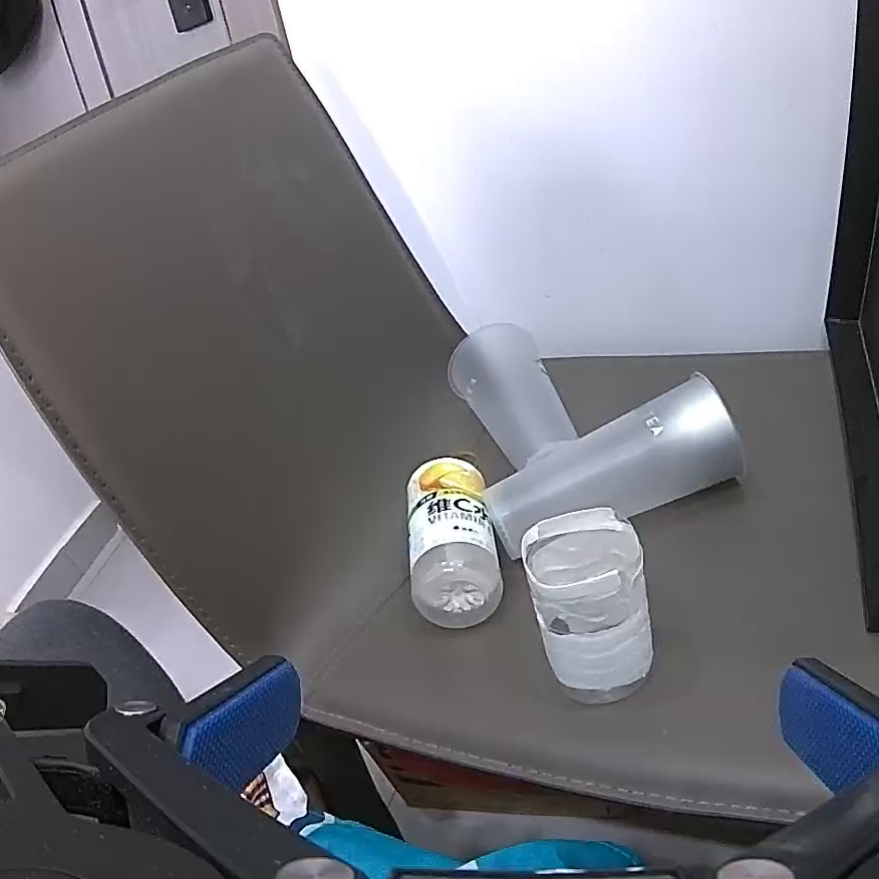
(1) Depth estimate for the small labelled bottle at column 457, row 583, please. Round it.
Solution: 48 centimeters
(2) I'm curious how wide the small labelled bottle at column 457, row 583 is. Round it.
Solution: 6 centimeters
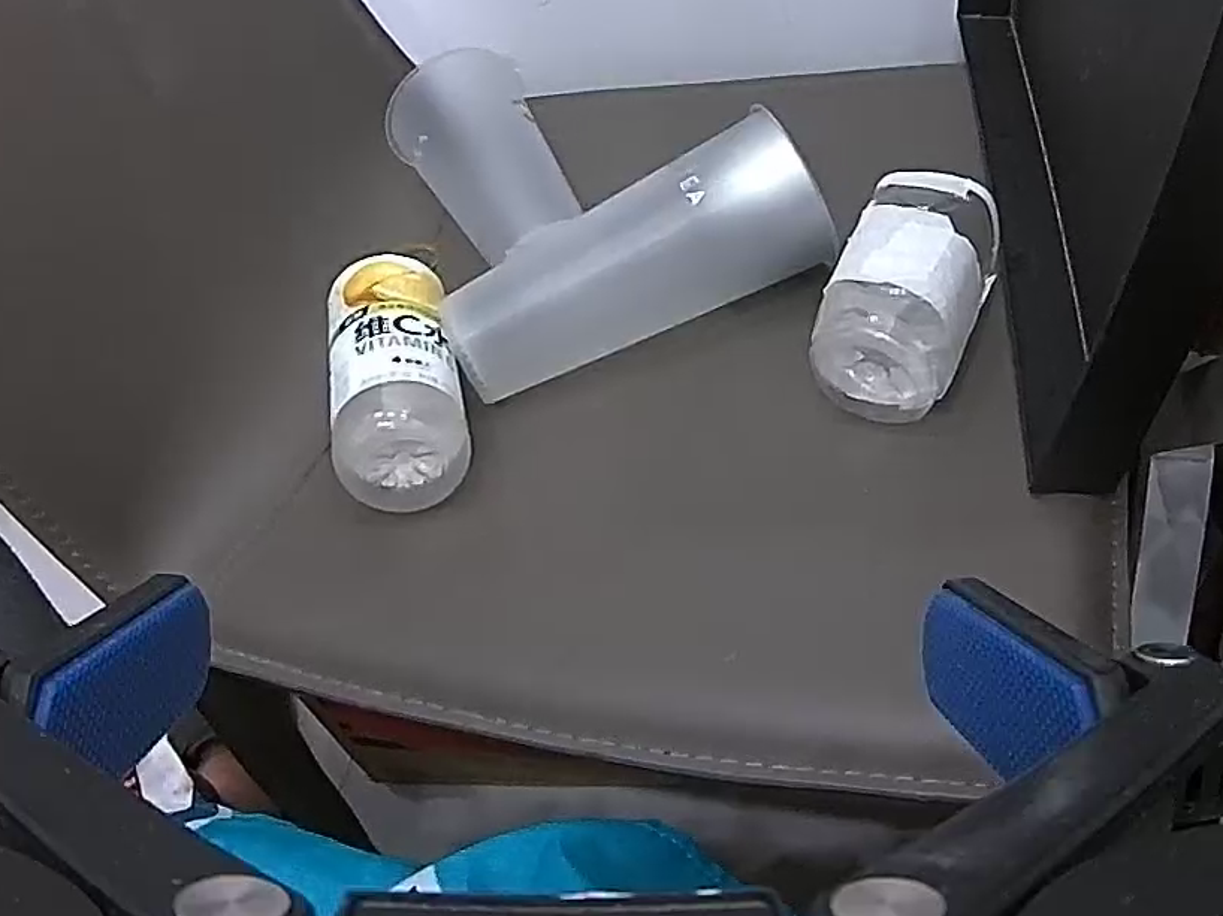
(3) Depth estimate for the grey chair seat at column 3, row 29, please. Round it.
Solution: 46 centimeters
